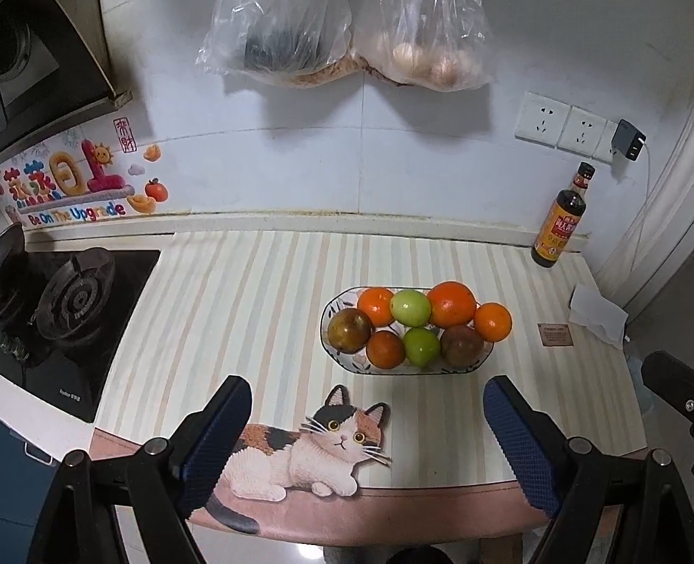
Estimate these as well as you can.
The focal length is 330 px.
Let me check the distance from the striped counter at (259,309) to the spot at pixel (177,218).
A) 66.7 centimetres
B) 31.8 centimetres
C) 294.1 centimetres
D) 140.0 centimetres
B
the spot at pixel (480,481) vs the spot at pixel (545,259), which is further away
A) the spot at pixel (545,259)
B) the spot at pixel (480,481)
A
which one closer to camera, the spot at pixel (177,218) or the striped counter at (259,309)?
A) the striped counter at (259,309)
B) the spot at pixel (177,218)
A
From the spot at pixel (567,469), how far is the spot at pixel (480,481)?
A) 77.4 centimetres
B) 292.6 centimetres
C) 150.5 centimetres
D) 39.8 centimetres
D
Which one is closer to the lens, the spot at pixel (336,282) or the spot at pixel (454,559), in this image?
A) the spot at pixel (454,559)
B) the spot at pixel (336,282)
B
So how far away from us is the spot at pixel (580,362) in this picture?
A) 30.8 centimetres
B) 46.4 centimetres
B
How far does the camera sit from the spot at pixel (567,469)?
A) 2.9 centimetres
B) 5.8 centimetres
C) 1.5 centimetres
D) 11.7 centimetres
B
